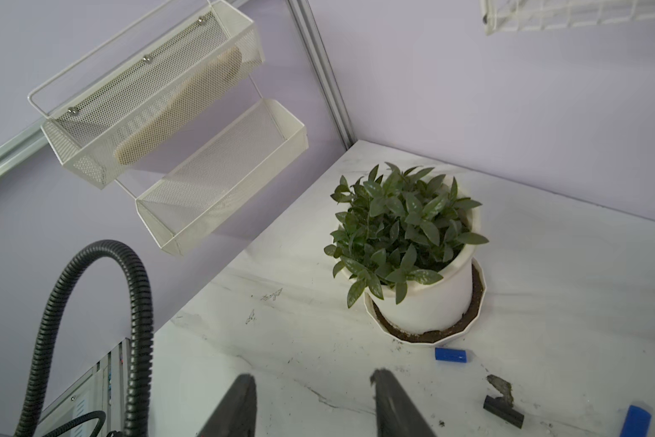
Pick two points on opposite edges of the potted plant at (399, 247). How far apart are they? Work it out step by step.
Actual size: about 13.7 cm
Endpoints: (333, 239), (472, 257)
Size in pixels = sqrt((472 - 333)^2 + (257 - 239)^2) = 140 px
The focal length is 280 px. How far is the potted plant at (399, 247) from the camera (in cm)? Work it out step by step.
Depth = focal length * actual size / size in pixels = 280 * 13.7 / 140 = 27.4 cm
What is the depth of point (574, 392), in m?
0.283
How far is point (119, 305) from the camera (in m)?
0.633
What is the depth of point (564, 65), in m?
0.320
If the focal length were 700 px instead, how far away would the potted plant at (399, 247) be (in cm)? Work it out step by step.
Depth = focal length * actual size / size in pixels = 700 * 13.7 / 140 = 68.5 cm
